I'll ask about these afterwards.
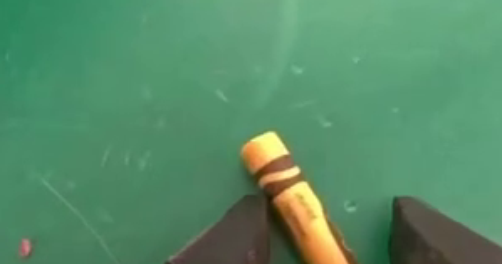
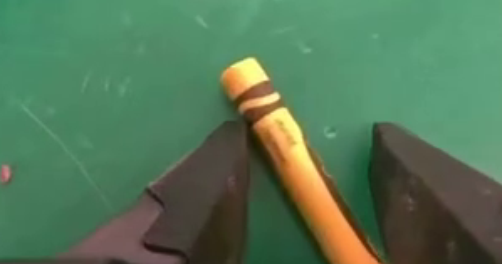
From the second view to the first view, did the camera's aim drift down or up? up
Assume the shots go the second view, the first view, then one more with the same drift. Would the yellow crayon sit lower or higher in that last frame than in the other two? lower
